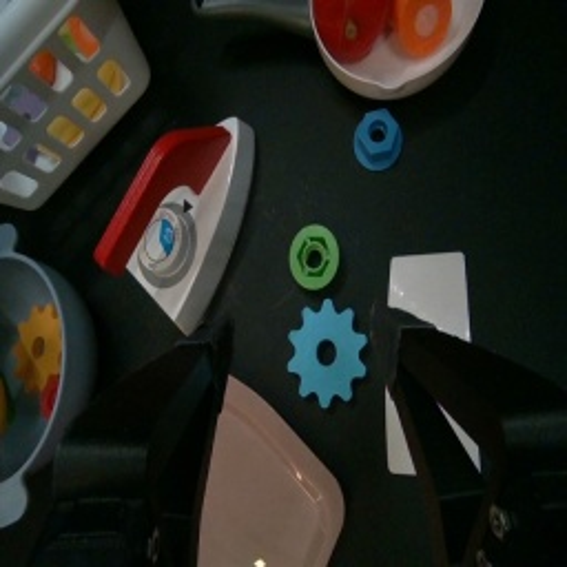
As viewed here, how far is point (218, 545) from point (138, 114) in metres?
0.257

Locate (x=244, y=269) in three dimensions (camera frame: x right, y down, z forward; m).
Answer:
(-0.029, -0.007, 0.247)

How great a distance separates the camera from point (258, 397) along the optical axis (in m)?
0.226

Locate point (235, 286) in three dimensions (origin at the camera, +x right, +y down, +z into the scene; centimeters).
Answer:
(-3.5, 0.3, 24.7)

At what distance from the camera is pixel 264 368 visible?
0.233 metres

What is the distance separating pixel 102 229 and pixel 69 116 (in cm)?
6.7

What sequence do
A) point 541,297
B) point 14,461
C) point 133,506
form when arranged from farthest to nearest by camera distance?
1. point 14,461
2. point 541,297
3. point 133,506

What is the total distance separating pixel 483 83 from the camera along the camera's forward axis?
0.229 m

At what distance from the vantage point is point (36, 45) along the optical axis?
199 mm

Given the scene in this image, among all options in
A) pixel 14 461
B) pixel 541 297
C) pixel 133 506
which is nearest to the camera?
pixel 133 506

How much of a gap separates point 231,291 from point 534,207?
0.198 meters

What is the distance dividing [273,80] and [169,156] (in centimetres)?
10.6

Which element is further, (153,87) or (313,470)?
(153,87)

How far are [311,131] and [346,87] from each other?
1.38 inches

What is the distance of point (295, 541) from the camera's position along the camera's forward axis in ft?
0.689

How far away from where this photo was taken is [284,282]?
239 millimetres

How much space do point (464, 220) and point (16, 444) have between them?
0.338m

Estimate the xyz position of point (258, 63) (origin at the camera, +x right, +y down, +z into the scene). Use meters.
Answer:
(-0.022, -0.129, 0.273)

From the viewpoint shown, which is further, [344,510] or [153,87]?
[153,87]

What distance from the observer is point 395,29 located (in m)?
0.234

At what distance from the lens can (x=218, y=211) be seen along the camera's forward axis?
0.234 m

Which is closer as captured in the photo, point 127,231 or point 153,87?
point 127,231

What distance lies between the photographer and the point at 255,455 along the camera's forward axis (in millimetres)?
224
